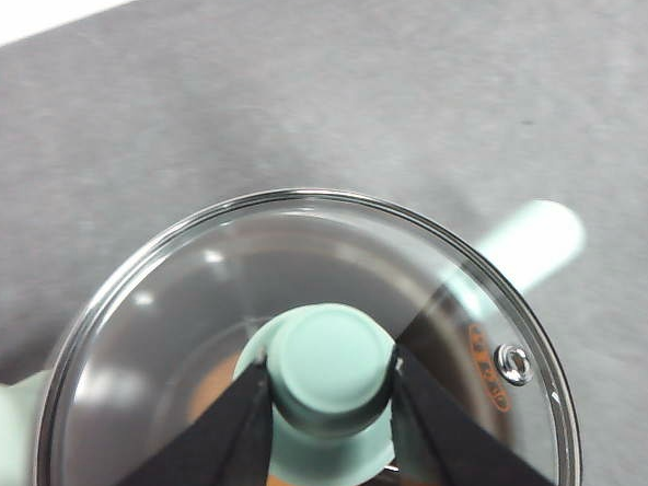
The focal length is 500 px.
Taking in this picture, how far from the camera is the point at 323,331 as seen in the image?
113mm

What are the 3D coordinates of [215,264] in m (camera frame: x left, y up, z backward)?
(0.039, -0.008, -0.180)

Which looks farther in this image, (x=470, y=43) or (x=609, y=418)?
(x=470, y=43)

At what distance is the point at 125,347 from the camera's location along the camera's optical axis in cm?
16.5

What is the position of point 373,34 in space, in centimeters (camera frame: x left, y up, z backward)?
(-4.4, 18.5, -44.4)

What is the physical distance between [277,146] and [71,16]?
229mm

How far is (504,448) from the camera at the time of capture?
0.079 meters

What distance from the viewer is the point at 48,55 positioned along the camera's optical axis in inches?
16.73

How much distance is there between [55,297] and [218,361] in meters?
0.204

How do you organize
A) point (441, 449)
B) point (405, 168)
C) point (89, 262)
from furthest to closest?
point (405, 168), point (89, 262), point (441, 449)

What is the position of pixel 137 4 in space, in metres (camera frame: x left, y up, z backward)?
(0.167, 0.214, -0.454)

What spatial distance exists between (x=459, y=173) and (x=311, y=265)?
22.9 cm

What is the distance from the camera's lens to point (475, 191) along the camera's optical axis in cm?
37.3

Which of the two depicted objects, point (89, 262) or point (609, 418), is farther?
point (89, 262)

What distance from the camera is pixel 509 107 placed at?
1.342ft

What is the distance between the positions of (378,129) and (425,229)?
23.1cm

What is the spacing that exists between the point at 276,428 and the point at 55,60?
16.71 inches

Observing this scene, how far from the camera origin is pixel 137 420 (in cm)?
16.1

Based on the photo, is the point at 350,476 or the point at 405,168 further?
the point at 405,168

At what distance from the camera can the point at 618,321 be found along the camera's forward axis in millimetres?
329

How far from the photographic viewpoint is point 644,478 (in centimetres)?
28.6

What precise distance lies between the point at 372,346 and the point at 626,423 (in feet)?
0.887

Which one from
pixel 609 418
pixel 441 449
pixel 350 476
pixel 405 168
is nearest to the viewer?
pixel 441 449
